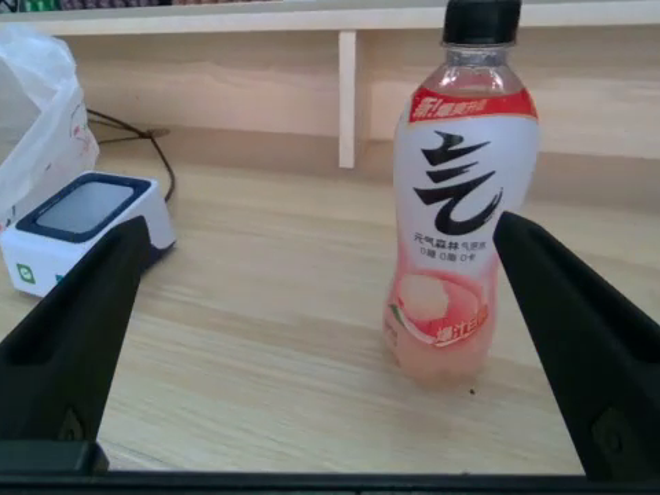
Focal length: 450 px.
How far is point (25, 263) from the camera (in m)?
0.359
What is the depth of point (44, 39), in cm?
51.8
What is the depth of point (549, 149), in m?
0.533
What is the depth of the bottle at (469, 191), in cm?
19.9
